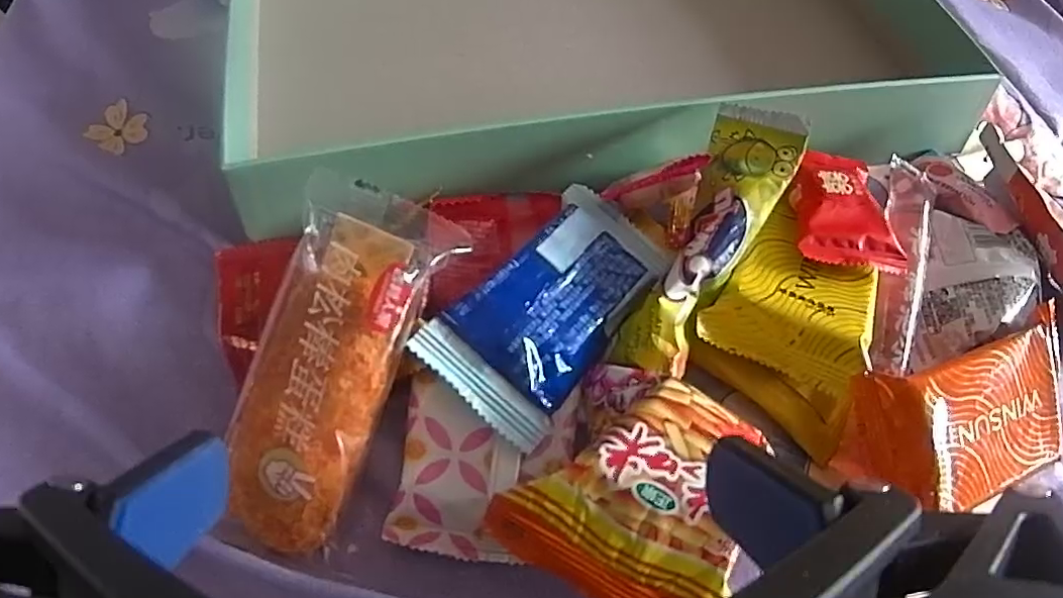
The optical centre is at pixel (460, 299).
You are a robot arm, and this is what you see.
Question: Where in 3D space is the long orange crumb bar, relative to the camera? Use the camera axes x right, y forward, z up and give the answer in cm.
Answer: (-5.0, 23.5, -4.2)

Question: What is the position of the blue wrapper expressed in the camera frame? Axes: x right, y forward, z up. Answer in cm.
Answer: (2.6, 25.7, -2.1)

